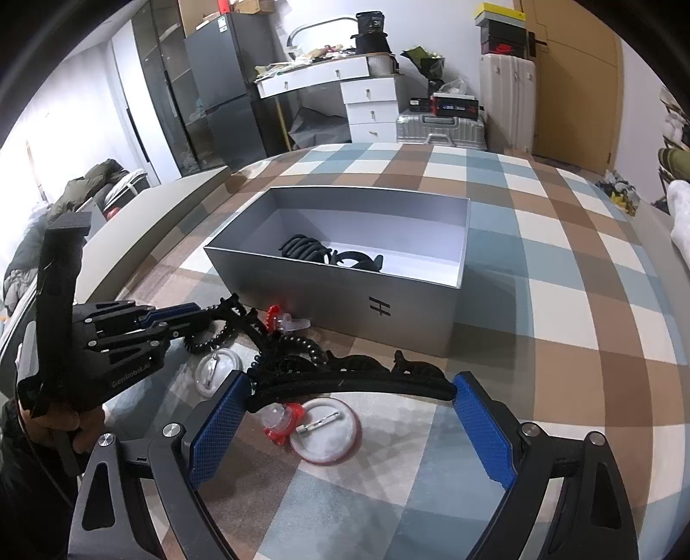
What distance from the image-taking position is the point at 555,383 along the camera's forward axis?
5.24 inches

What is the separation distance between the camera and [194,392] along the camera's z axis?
0.554 feet

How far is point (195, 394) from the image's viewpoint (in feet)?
0.550

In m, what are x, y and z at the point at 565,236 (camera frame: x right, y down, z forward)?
(0.243, -0.072, 0.227)

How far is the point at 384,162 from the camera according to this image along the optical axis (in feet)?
1.331

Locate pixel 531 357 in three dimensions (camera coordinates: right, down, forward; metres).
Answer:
(0.123, 0.040, 0.150)

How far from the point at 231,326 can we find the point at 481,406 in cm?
18.8

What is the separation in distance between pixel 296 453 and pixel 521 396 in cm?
14.2

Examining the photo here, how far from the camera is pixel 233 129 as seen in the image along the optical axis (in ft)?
5.345

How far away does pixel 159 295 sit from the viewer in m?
0.257

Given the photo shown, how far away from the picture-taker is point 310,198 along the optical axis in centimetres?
22.8

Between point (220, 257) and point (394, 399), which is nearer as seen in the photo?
point (394, 399)

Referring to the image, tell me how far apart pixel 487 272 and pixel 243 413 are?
0.209 m

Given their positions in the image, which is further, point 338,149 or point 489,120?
point 489,120

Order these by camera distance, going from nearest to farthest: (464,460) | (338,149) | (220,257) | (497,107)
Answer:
1. (464,460)
2. (220,257)
3. (338,149)
4. (497,107)

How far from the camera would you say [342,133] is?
1.586 meters

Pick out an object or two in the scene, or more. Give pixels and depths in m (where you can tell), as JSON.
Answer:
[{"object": "white dresser", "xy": [371, 104], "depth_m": 1.310}, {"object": "black headband", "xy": [345, 386], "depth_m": 0.107}, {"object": "black coiled cord", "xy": [302, 345]}, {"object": "open grey box", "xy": [345, 302], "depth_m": 0.158}, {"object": "dark cabinet", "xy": [207, 95], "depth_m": 1.394}]

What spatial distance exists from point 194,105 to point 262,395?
2.684 m
